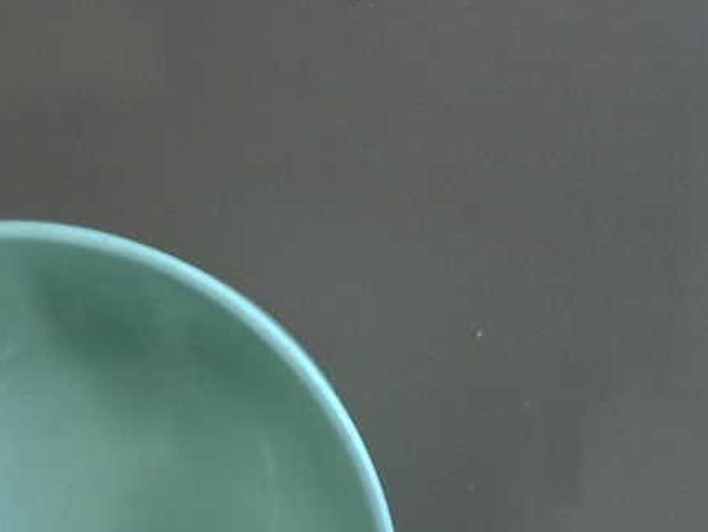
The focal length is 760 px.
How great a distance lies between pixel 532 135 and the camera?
0.589 ft

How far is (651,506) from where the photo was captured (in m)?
0.188

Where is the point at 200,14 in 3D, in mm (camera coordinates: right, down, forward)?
(-37, -61, 181)

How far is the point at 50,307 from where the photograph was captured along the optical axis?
0.172 m

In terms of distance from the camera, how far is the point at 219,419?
0.187 meters

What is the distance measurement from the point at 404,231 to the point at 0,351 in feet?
0.320

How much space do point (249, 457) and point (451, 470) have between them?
5.0cm

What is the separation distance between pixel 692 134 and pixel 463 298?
6.7 centimetres

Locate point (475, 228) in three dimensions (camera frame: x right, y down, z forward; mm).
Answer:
(29, -9, 183)

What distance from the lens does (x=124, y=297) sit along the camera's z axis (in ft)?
0.558

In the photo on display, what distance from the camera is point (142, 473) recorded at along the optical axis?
0.628 feet

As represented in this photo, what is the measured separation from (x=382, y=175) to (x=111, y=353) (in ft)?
0.254

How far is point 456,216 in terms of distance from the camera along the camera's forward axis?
7.20 inches

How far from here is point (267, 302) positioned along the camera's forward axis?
7.43 inches

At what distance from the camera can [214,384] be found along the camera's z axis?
7.23 inches

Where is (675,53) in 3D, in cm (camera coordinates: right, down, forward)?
(7.6, -5.0, 17.5)

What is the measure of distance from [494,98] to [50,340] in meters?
0.119
